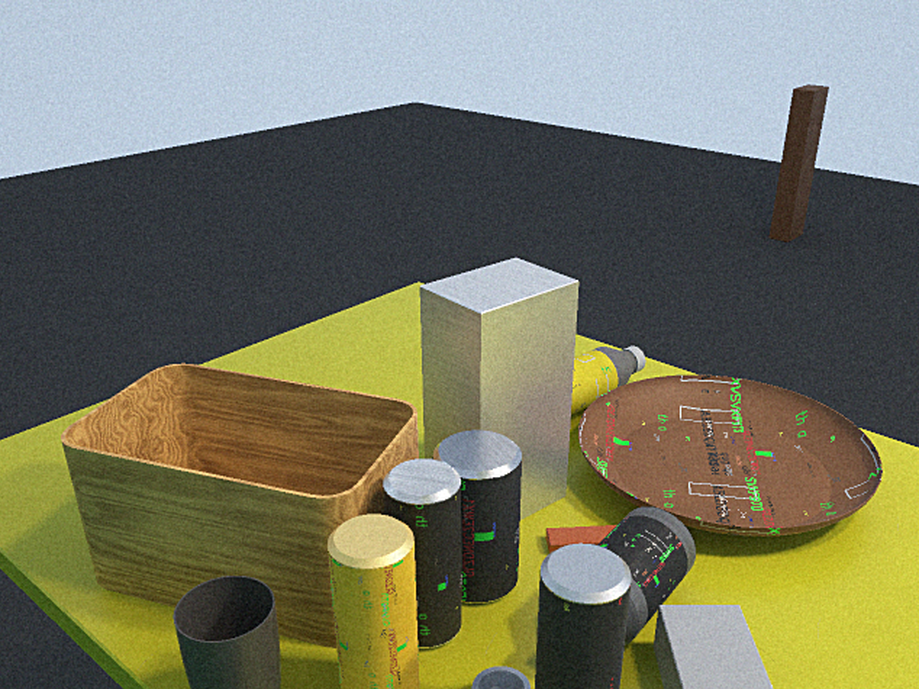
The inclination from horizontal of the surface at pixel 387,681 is 90°.
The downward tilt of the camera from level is 25°.
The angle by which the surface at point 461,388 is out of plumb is 0°.
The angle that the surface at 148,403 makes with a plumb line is 0°.
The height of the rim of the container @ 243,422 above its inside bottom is 0.13 meters.
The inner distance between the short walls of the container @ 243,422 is 0.24 meters.
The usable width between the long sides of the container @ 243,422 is 0.14 meters.
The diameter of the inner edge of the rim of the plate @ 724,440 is 0.27 meters.
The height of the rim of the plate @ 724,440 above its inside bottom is 0.03 meters.
